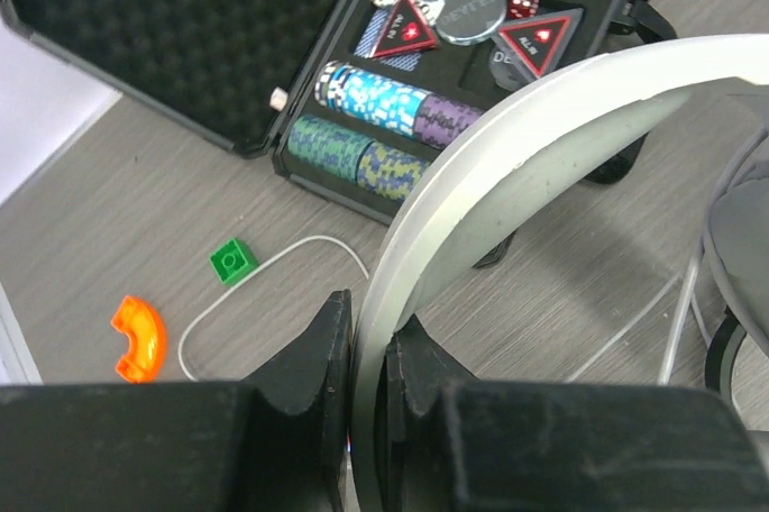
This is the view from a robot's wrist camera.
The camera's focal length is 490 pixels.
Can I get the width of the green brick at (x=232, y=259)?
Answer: 39 millimeters
